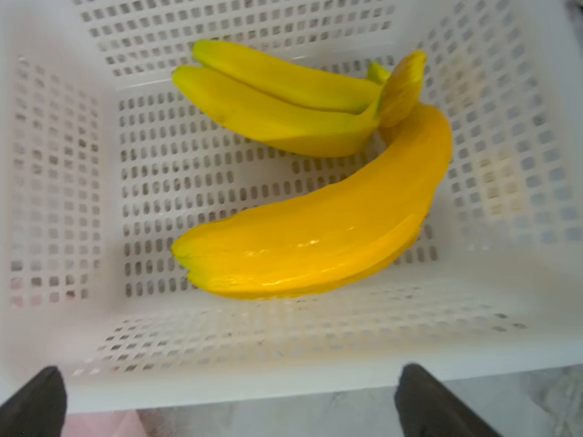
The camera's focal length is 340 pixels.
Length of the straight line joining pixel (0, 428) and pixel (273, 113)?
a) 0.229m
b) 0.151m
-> a
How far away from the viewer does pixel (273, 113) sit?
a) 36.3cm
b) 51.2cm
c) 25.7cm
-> c
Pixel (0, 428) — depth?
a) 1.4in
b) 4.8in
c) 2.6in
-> c
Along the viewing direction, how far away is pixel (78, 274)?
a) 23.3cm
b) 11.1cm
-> a
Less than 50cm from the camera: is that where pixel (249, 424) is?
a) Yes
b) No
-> a
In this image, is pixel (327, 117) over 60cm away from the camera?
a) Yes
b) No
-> b
